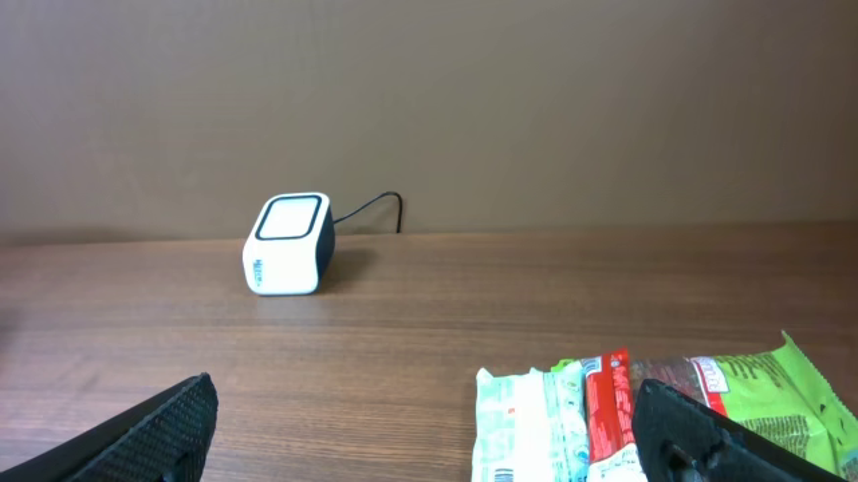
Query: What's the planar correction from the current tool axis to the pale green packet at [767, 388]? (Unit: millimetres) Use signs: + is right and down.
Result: (213, 126)
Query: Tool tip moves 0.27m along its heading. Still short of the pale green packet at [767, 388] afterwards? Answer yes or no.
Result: no
